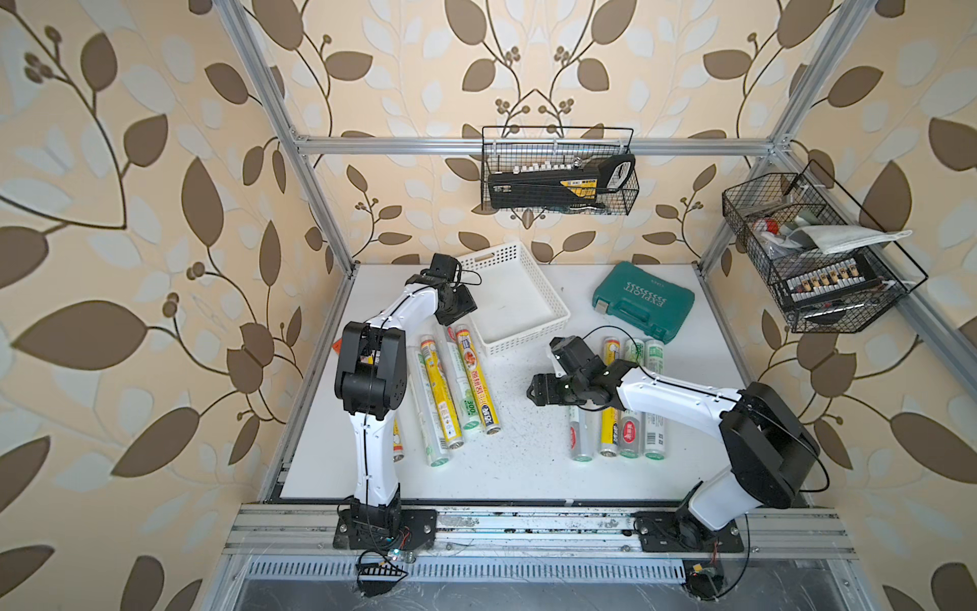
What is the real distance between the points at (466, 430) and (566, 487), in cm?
25.5
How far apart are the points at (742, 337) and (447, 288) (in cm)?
88.8
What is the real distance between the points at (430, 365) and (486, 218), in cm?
46.8
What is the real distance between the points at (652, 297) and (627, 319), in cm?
9.9
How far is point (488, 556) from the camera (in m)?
0.72
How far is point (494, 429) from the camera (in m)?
0.87
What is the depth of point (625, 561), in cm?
72.6
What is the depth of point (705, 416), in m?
0.50
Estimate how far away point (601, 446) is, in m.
0.84
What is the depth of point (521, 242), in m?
1.19
